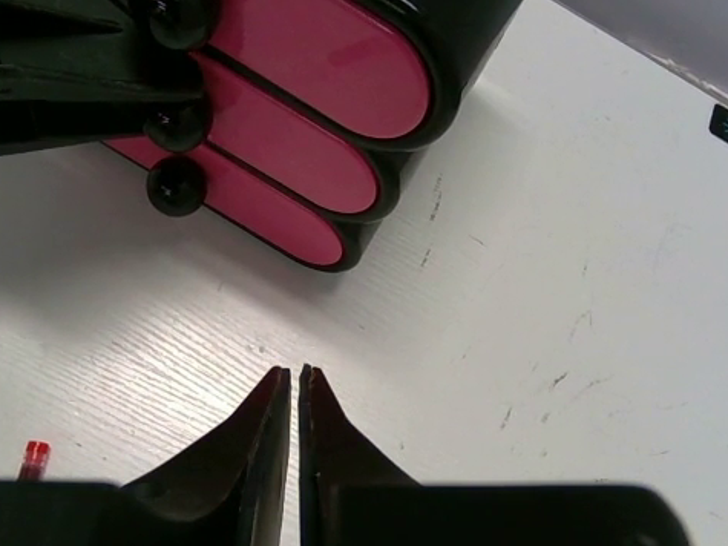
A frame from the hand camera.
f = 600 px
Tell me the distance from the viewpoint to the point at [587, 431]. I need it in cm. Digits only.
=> 35.3
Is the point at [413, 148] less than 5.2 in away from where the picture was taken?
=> No.
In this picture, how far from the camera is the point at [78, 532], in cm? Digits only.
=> 3.0
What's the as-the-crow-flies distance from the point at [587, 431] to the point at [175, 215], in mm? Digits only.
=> 262
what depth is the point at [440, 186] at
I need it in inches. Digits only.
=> 15.5
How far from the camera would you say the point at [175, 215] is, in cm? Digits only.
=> 29.9
